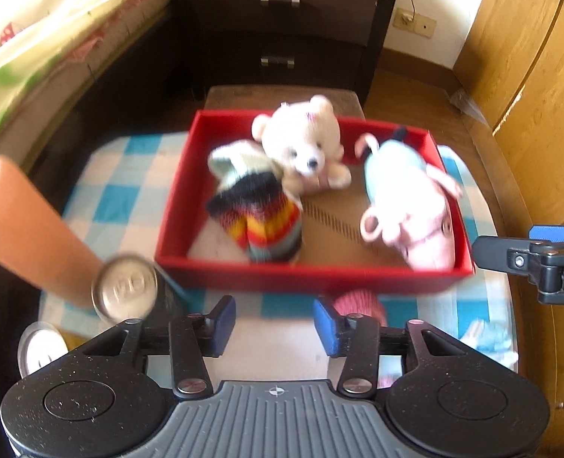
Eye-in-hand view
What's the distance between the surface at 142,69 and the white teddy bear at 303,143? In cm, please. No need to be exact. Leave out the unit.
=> 47
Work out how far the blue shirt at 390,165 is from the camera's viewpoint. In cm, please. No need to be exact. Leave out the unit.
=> 25
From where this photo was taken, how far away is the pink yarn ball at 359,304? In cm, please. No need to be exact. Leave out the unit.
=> 22
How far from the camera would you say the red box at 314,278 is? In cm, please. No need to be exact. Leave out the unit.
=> 22
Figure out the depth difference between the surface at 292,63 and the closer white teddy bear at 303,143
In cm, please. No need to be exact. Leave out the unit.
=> 41
